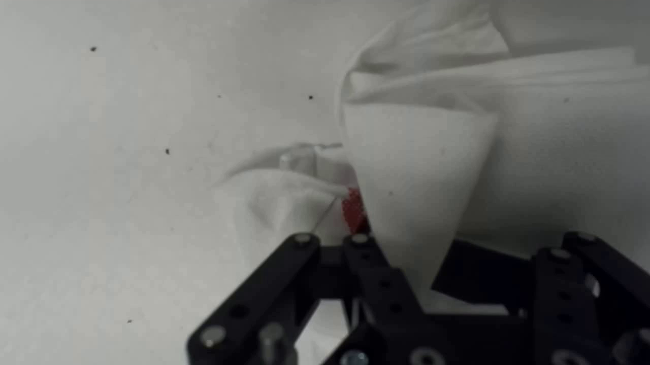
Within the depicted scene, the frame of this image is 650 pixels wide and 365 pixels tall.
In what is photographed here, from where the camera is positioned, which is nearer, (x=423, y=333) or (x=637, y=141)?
(x=423, y=333)

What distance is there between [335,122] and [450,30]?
0.060 metres

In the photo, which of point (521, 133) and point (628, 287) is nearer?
point (628, 287)

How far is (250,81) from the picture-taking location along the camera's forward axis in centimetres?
17.2

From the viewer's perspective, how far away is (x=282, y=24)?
0.542 feet

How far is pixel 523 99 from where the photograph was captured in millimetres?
144

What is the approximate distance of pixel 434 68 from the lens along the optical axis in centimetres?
15.5

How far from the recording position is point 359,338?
0.083 meters

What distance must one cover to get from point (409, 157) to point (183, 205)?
0.116 meters

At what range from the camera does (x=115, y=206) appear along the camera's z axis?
7.64 inches

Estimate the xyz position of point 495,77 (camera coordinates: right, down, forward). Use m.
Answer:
(0.066, -0.042, 0.145)

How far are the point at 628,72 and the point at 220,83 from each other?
0.164m

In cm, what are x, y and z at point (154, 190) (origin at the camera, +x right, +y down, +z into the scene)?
(-8.7, 0.3, 18.9)

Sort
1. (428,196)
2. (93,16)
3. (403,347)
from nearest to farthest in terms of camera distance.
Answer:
(403,347) → (428,196) → (93,16)

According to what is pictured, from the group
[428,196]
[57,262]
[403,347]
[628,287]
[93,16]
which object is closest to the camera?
[403,347]

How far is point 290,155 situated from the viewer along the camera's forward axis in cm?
17.2

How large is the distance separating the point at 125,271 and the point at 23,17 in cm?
13.6

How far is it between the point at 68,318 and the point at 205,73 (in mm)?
162

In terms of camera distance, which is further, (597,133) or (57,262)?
(57,262)

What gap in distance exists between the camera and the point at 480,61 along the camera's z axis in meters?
0.152

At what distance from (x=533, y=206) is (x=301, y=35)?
0.123 metres

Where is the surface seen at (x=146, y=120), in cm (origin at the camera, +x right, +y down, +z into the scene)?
(-8.8, -3.1, 18.3)

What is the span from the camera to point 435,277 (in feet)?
0.448
